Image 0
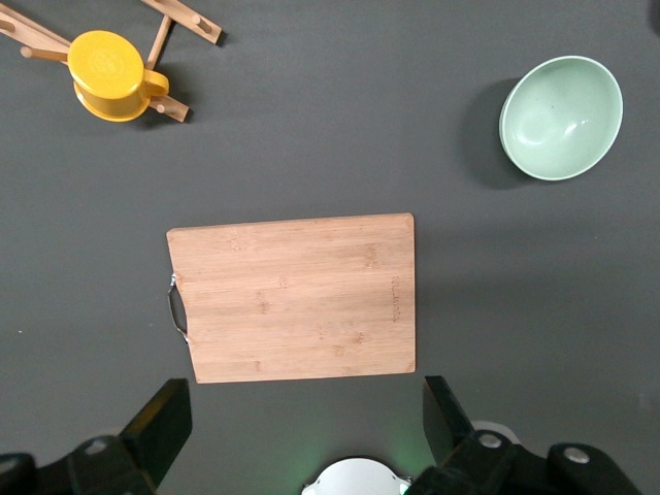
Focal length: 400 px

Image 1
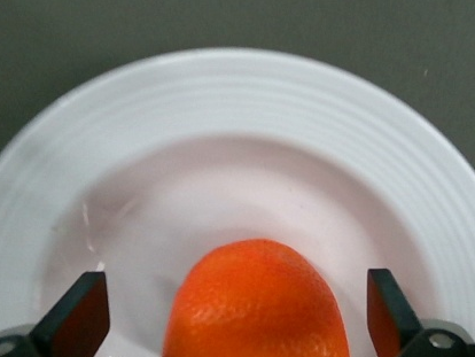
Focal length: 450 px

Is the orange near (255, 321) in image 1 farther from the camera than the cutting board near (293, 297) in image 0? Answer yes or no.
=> No.
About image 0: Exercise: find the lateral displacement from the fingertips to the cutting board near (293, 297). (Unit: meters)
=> Left: 0.046 metres.
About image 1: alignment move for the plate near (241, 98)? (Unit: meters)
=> Right: 0.001 metres and up: 0.074 metres.
